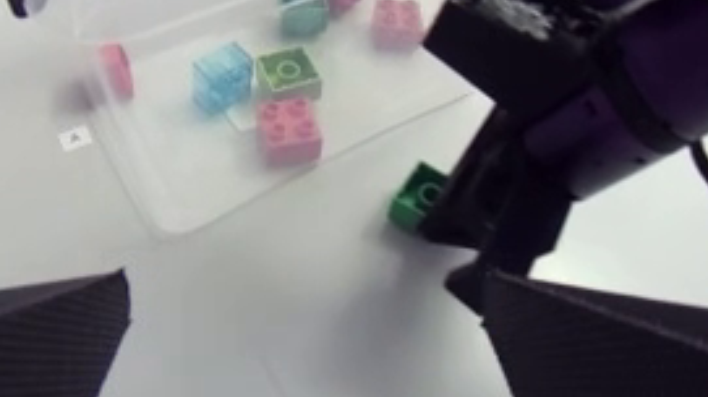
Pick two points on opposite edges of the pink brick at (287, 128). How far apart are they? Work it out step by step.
Actual size ≈ 4.0 cm
Edges: (283, 99), (294, 166)
Apparent size = √((294 - 283)² + (166 - 99)²) = 68 px
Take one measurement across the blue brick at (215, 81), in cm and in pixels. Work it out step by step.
Actual size ≈ 4.1 cm
Edges: (193, 93), (252, 63)
Apparent size = √((252 - 193)² + (93 - 63)²) = 66 px
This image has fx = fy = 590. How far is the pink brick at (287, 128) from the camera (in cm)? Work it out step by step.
Distance from the camera = focal length · actual size / apparent size = 590 · 4.0 / 68 = 34.7 cm
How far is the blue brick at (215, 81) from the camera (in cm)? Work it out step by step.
Distance from the camera = focal length · actual size / apparent size = 590 · 4.1 / 66 = 36.7 cm
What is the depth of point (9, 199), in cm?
30.6
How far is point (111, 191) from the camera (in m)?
0.316
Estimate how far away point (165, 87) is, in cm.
36.8
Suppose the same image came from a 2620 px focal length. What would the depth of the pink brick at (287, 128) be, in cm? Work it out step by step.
Distance from the camera = focal length · actual size / apparent size = 2620 · 4.0 / 68 = 154.1 cm
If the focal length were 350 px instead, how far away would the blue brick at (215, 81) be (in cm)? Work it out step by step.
Distance from the camera = focal length · actual size / apparent size = 350 · 4.1 / 66 = 21.7 cm
